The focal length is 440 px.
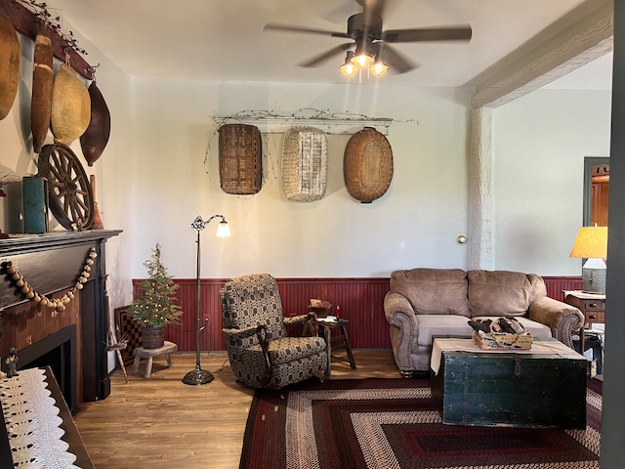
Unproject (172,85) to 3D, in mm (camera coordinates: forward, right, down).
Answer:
(4699, -1485, -1579)

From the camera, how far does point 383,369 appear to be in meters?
4.32

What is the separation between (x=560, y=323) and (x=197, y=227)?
3378 mm

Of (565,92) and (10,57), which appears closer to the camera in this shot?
(10,57)

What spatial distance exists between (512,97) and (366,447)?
11.6 feet

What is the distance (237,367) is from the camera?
3824 millimetres

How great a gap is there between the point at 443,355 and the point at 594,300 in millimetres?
2077

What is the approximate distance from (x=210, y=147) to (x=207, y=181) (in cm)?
37

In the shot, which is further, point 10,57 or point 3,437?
point 10,57

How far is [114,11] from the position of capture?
10.2 feet

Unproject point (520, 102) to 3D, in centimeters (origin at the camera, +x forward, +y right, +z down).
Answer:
(498, 234, -149)

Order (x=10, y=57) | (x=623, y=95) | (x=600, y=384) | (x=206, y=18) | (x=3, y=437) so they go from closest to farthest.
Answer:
(x=623, y=95)
(x=3, y=437)
(x=10, y=57)
(x=206, y=18)
(x=600, y=384)

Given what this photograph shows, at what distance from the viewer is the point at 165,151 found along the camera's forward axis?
15.5 feet

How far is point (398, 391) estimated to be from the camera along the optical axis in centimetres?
373

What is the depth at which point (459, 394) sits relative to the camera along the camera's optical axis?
3096mm

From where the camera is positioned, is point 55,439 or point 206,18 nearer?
point 55,439

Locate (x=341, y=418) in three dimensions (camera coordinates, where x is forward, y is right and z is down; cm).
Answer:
(322, 21, 134)

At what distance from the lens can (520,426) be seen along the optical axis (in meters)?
3.06

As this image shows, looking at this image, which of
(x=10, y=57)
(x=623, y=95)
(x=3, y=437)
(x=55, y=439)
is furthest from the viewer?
(x=10, y=57)

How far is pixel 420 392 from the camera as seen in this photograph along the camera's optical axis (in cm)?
371

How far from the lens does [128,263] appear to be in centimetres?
461

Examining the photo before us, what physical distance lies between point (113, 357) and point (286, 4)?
3.42 m

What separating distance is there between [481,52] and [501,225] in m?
2.00
